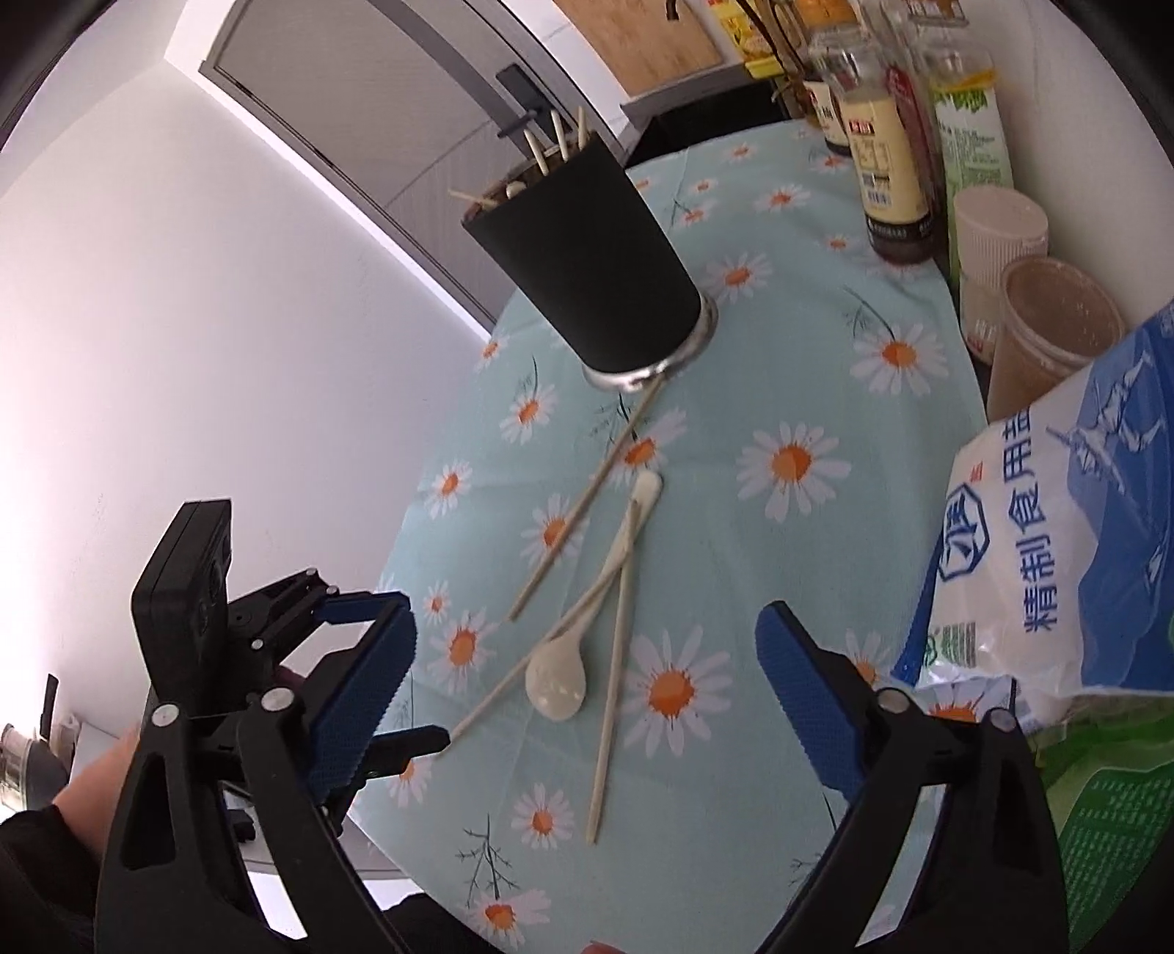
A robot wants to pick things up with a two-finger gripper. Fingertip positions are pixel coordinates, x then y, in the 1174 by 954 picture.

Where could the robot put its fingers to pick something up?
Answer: [[528, 658], [602, 699]]

